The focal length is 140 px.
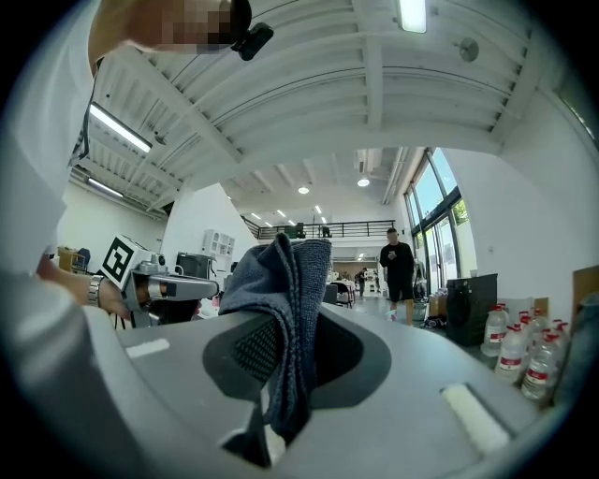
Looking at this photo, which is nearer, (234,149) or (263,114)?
(263,114)

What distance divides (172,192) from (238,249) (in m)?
2.84

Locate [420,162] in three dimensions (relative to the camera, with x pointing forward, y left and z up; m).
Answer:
(3.546, -4.010, 2.410)

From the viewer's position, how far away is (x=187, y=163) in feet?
6.77

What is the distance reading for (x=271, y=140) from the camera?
1.74 m

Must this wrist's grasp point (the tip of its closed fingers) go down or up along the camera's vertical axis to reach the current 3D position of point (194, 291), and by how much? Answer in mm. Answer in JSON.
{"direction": "down", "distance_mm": 35}

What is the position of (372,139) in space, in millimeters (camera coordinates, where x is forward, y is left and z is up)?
(1342, -838, 1092)

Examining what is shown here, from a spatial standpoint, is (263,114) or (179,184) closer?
(263,114)

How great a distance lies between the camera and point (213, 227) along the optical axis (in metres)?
3.90

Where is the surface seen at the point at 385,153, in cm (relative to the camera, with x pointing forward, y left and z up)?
(433.7, -313.3, 298.1)

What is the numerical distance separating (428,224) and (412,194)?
1.80m

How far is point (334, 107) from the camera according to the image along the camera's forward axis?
121.7 centimetres

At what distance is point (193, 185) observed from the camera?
2.46 metres

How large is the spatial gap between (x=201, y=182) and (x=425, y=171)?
6.30 meters

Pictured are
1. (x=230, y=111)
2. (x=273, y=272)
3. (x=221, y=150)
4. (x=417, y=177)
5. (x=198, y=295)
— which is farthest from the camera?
(x=417, y=177)

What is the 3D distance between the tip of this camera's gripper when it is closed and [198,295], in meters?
0.18

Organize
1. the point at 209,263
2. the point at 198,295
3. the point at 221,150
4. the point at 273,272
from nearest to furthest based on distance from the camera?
the point at 273,272
the point at 198,295
the point at 221,150
the point at 209,263

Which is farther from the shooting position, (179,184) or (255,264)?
(179,184)

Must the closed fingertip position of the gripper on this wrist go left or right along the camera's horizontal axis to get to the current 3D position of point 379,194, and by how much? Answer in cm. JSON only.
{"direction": "right", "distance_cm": 410.9}

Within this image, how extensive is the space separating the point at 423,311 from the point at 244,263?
3.62 metres

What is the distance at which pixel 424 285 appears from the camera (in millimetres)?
3404

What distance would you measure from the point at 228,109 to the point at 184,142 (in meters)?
1.03

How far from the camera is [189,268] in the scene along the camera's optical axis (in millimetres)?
2230

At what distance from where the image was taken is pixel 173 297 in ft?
0.51

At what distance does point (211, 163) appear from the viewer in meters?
2.12

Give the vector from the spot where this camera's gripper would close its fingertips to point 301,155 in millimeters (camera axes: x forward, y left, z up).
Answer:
(1607, -30, 1088)

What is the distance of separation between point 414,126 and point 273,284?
2093 mm
